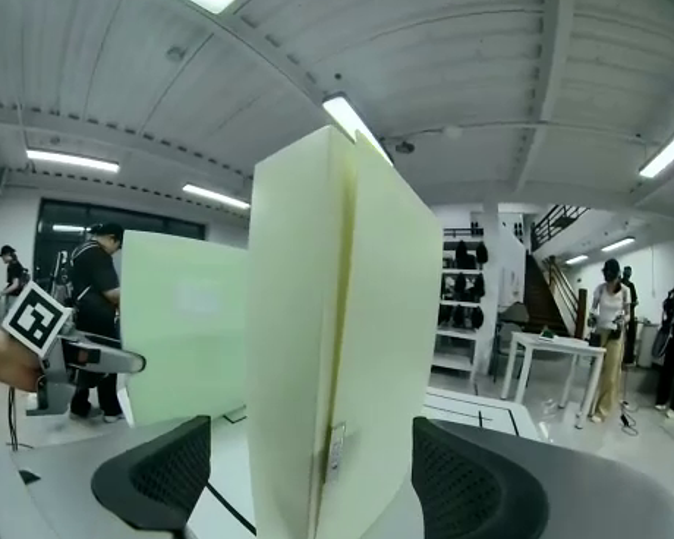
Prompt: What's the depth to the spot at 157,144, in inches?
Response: approximately 85.4 inches

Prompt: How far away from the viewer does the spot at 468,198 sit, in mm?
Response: approximately 3342 millimetres

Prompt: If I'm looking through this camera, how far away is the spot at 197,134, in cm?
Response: approximately 223.4 centimetres

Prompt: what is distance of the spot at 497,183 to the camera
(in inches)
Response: approximately 122.1 inches

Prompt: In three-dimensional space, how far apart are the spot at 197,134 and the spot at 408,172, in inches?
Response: approximately 113.9 inches

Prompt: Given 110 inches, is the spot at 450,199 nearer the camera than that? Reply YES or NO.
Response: NO

